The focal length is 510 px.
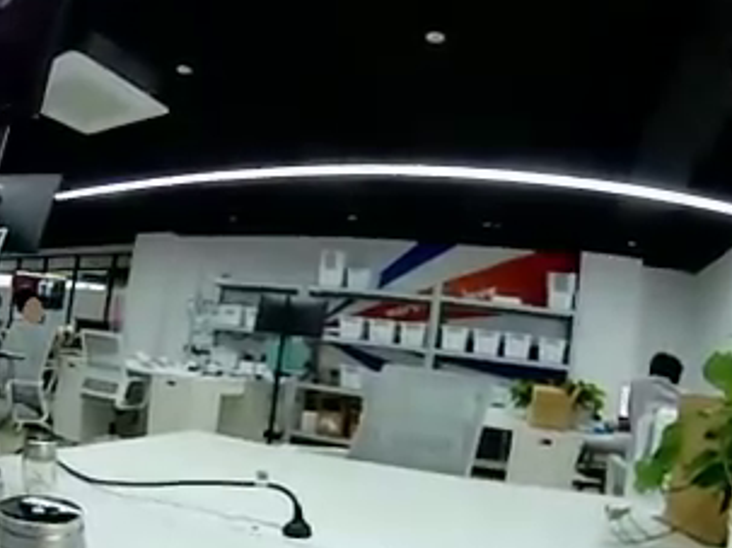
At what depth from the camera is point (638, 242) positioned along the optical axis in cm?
501.8

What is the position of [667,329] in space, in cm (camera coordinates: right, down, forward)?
(318.9, 44.7, 471.4)

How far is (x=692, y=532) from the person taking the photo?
2.178 feet

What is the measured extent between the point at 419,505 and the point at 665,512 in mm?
498

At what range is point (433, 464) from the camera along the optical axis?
151.2 centimetres

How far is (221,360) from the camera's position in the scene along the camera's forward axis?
5.538m

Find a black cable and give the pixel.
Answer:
(194,484)

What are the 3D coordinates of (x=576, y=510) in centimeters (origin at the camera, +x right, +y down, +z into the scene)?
(40.4, 43.3, 83.0)

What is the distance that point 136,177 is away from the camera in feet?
14.928

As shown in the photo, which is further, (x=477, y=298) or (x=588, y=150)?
(x=477, y=298)

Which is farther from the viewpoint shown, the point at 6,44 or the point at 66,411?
the point at 66,411

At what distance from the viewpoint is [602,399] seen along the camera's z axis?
3027 mm

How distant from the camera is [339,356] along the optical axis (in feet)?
18.183

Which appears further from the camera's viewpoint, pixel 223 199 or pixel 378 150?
pixel 223 199

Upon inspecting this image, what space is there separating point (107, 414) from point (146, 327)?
6.142ft

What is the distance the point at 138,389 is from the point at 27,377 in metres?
1.422

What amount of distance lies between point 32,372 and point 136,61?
1945mm

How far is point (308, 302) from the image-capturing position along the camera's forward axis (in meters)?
4.220
